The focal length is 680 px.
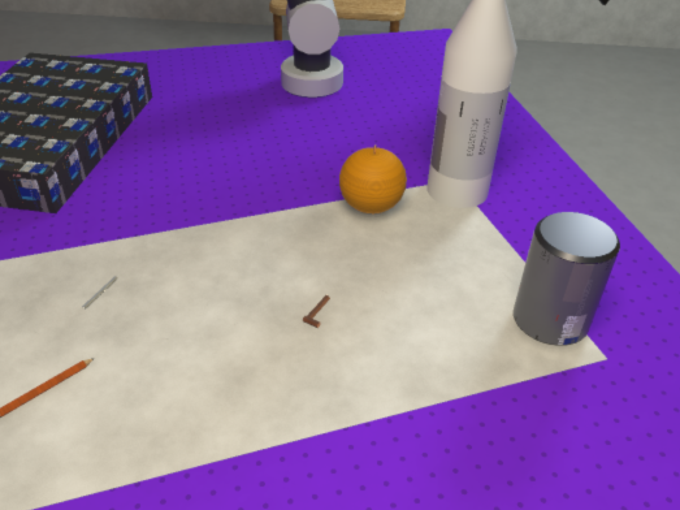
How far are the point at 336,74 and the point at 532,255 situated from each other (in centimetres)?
53.4

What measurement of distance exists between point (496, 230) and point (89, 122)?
525 mm

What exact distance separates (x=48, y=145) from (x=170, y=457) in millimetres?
456

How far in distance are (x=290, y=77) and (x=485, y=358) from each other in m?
0.581

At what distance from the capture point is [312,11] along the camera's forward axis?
3.185 ft

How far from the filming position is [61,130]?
0.842 metres

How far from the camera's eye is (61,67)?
986mm

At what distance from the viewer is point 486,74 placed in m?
0.723

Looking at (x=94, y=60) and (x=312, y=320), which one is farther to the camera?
(x=94, y=60)

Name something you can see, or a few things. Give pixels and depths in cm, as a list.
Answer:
- pencil (37, 390): 58.5 cm
- can (564, 277): 60.0 cm
- box (30, 133): 83.5 cm

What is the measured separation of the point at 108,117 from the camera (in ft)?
2.963

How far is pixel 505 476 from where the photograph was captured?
542 mm

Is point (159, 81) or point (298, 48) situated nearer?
point (298, 48)

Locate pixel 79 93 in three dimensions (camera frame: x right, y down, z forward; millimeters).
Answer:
(-356, -222, 923)

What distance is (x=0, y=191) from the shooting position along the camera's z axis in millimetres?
792

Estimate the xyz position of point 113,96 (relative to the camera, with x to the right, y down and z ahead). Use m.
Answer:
(-0.307, -0.215, 0.916)

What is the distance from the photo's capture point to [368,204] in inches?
30.75

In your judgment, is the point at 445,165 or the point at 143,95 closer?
the point at 445,165
